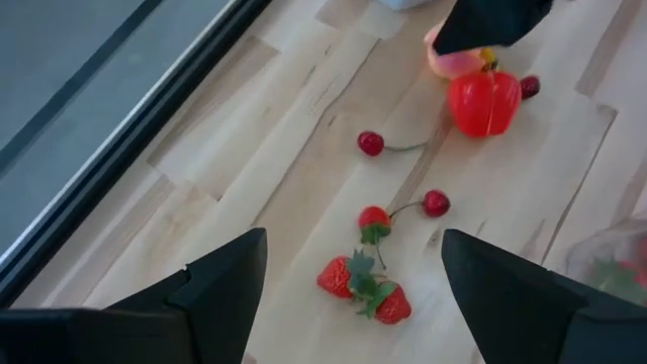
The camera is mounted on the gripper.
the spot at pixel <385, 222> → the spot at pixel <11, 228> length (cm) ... 163.4
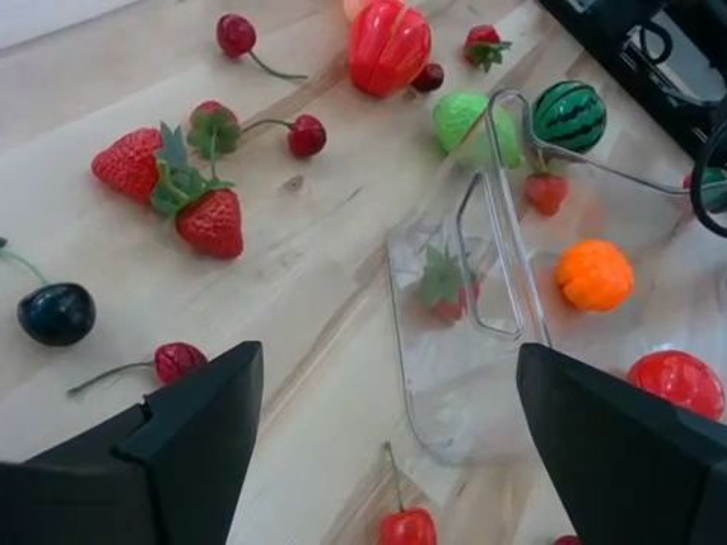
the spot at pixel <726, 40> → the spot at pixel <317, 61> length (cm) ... 76.4
